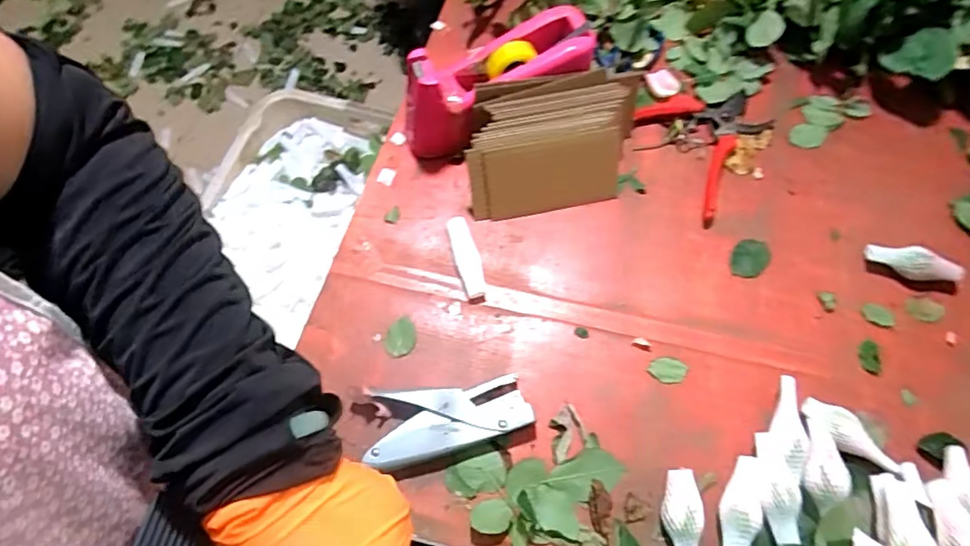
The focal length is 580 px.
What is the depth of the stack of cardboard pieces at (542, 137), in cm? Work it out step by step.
Opposite edges: (465, 151), (622, 149)
Real size ~ 16.2 cm
Apparent size = sqrt((622 - 465)**2 + (151 - 149)**2) = 157 px
Distance from the camera = focal length * real size / apparent size = 580 * 16.2 / 157 = 59.8 cm
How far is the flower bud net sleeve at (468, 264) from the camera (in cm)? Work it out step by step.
Opposite edges: (455, 216), (479, 302)
Real size ~ 9.0 cm
Apparent size = sqrt((479 - 455)**2 + (302 - 216)**2) = 89 px
Distance from the camera = focal length * real size / apparent size = 580 * 9.0 / 89 = 58.7 cm
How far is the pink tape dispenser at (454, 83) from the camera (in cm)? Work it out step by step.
Opposite edges: (405, 108), (595, 49)
Real size ~ 21.3 cm
Apparent size = sqrt((595 - 405)**2 + (108 - 49)**2) = 199 px
Distance from the camera = focal length * real size / apparent size = 580 * 21.3 / 199 = 62.1 cm
